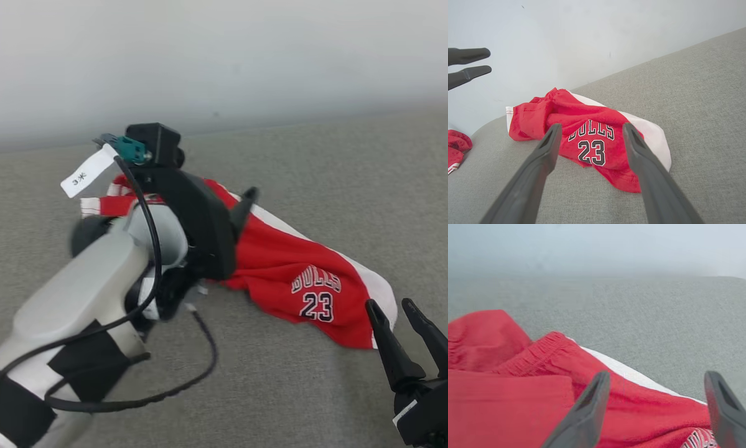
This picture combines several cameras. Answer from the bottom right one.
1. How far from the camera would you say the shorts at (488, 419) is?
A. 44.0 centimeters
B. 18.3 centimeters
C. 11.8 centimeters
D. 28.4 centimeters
B
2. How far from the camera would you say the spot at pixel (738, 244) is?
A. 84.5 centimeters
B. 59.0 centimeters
B
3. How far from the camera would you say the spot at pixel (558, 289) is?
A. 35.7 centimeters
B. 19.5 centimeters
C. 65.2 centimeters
A
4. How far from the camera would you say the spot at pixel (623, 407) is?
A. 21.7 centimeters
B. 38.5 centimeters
A
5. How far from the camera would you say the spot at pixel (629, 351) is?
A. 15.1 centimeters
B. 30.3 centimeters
B
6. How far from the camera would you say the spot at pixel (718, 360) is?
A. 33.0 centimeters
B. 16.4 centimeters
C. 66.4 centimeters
A
